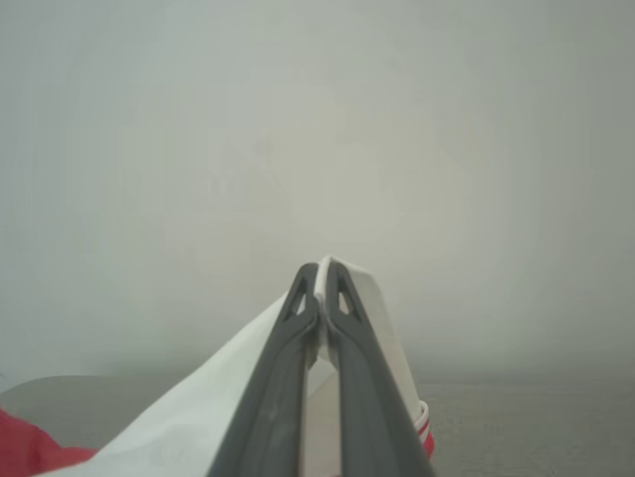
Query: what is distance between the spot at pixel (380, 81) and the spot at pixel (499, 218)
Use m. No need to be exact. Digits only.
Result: 0.23
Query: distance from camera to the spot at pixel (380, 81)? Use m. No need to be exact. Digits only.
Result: 0.37
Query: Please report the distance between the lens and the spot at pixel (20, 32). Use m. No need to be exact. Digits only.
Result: 0.42
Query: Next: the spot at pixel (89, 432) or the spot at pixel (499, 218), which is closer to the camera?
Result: spot at pixel (89, 432)
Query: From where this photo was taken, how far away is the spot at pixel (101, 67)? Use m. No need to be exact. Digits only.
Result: 0.42
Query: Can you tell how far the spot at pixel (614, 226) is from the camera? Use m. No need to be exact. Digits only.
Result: 0.38
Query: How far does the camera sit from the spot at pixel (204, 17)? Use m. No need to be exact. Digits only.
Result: 0.38
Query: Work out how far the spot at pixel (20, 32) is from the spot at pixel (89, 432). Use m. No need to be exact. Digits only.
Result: 0.51
